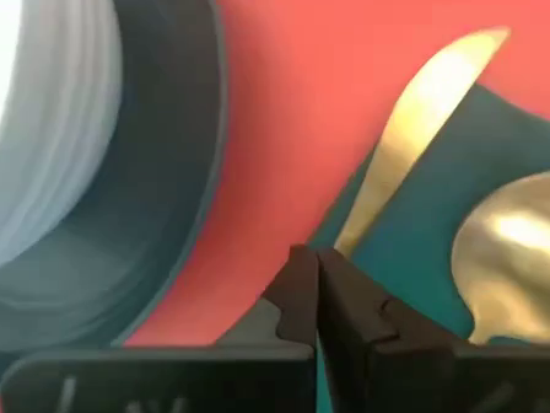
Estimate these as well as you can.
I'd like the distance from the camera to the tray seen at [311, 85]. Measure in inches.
I'd estimate 5.5 inches.
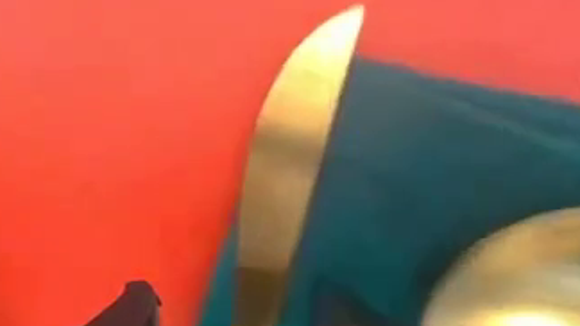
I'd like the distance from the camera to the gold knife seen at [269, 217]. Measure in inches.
I'd estimate 4.3 inches.
